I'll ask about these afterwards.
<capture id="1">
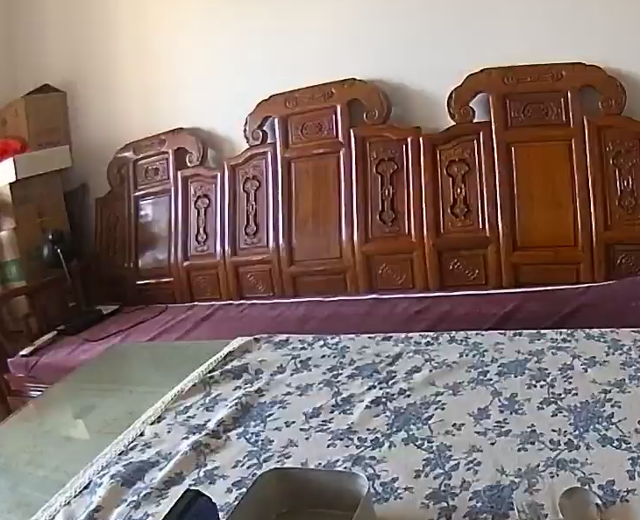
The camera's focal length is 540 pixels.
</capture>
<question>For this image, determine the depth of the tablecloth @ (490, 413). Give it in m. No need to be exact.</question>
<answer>0.64 m</answer>
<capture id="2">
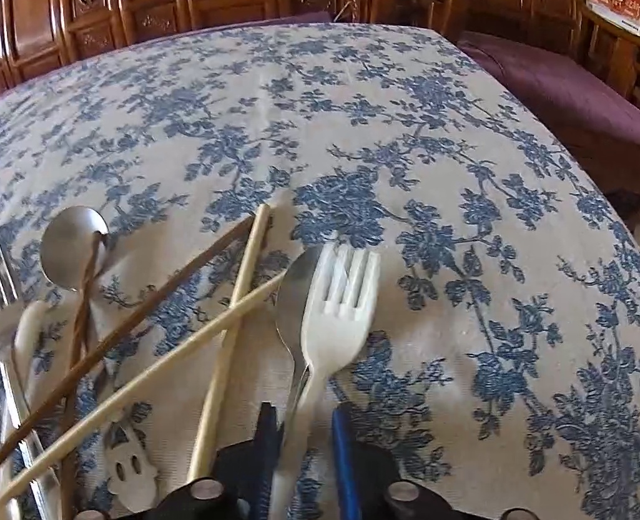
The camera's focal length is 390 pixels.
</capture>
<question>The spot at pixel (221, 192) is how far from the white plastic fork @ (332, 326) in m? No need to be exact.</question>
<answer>0.11 m</answer>
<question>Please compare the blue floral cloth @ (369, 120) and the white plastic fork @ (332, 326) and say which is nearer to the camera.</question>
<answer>the white plastic fork</answer>
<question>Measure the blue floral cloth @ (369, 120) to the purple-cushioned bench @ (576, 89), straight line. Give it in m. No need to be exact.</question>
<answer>0.72 m</answer>
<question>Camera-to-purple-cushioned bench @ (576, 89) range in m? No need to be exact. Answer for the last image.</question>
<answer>0.66 m</answer>
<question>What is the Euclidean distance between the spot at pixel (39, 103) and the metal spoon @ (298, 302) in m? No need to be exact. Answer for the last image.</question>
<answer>0.50 m</answer>
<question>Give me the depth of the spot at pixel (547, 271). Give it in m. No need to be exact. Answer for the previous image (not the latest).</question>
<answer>1.43 m</answer>
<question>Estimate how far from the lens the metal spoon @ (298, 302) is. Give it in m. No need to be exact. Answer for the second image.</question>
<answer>0.15 m</answer>
